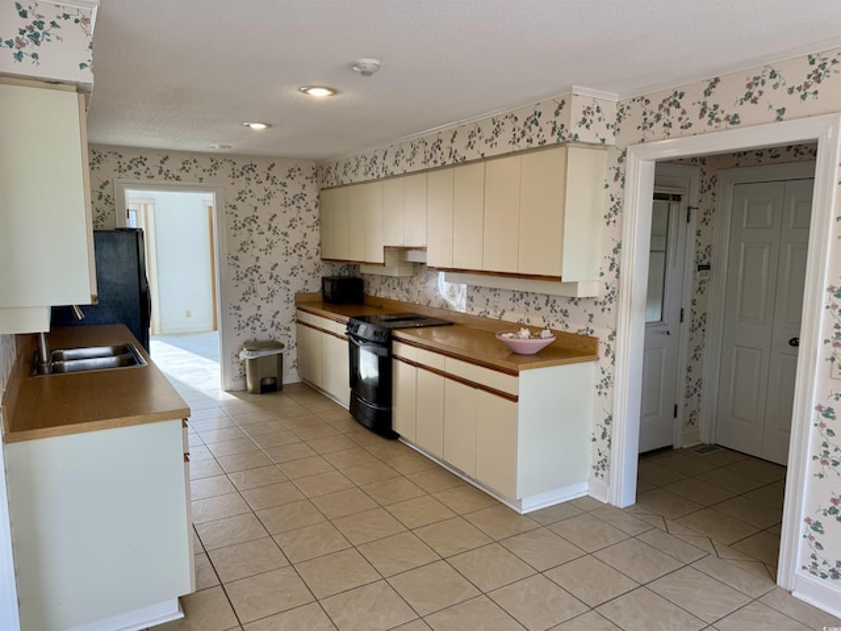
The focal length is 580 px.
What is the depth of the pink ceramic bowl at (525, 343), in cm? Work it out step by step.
Opposite edges: (496, 336), (554, 341)
Real span ≈ 33.3 cm
Span in pixels = √((554 − 496)² + (341 − 336)²) = 58 px
Depth = focal length × real span ÷ span in pixels = 580 × 33.3 ÷ 58 = 333.0 cm
